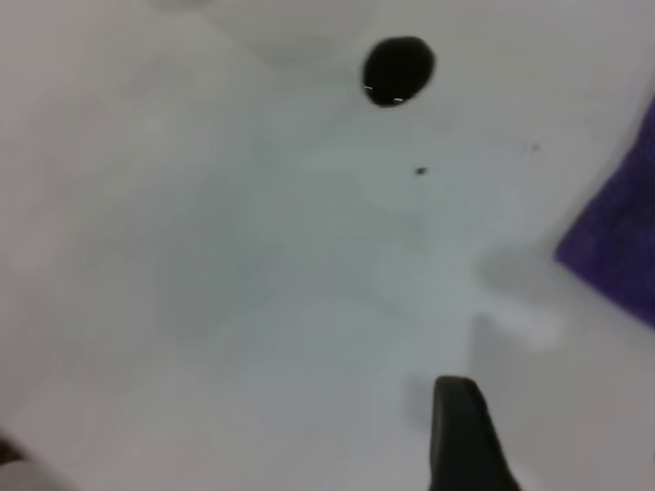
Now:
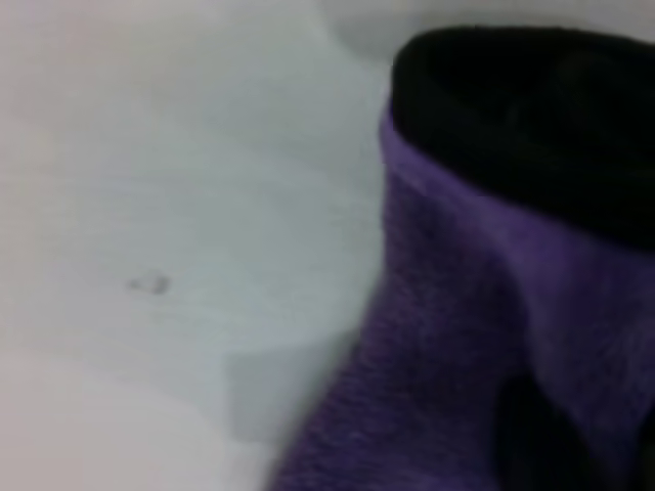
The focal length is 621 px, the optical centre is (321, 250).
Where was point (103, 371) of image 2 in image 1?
[461, 193]
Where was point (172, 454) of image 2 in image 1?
[484, 237]
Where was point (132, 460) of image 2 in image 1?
[464, 238]
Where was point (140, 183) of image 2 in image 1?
[497, 110]
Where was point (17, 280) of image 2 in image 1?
[434, 149]
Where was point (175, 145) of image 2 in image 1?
[515, 96]
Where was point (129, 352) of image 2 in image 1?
[475, 184]
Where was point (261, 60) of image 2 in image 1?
[557, 66]
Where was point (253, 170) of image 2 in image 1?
[546, 107]
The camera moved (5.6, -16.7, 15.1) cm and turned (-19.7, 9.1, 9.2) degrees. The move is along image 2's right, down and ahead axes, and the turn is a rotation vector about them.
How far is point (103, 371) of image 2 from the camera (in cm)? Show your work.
Same point in image 1: (461, 193)
Lens distortion: small
Corrected for the turn = (461, 193) rotated by (19.7, -9.1, -9.2) degrees = (339, -51)
Disparity in y = -51 − 371 = -422 px
Pixels from centre = -51 − 250 = -301 px
Depth = (focal length × move down − pixels from centre × move ahead) / disparity = (621 × (-16.7) − (-301) × 15.1) / (-422) = (-10370.7 − (-4545.1)) / (-422) = -5825.6 / (-422) = 13.8 cm
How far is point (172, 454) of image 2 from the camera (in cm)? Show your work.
Same point in image 1: (484, 237)
Lens distortion: small
Corrected for the turn = (484, 237) rotated by (19.7, -9.1, -9.2) degrees = (368, -3)
Disparity in y = -3 − 454 = -457 px
Pixels from centre = -3 − 250 = -253 px
Depth = (focal length × move down − pixels from centre × move ahead) / disparity = (621 × (-16.7) − (-253) × 15.1) / (-457) = (-10370.7 − (-3820.3)) / (-457) = -6550.4 / (-457) = 14.3 cm
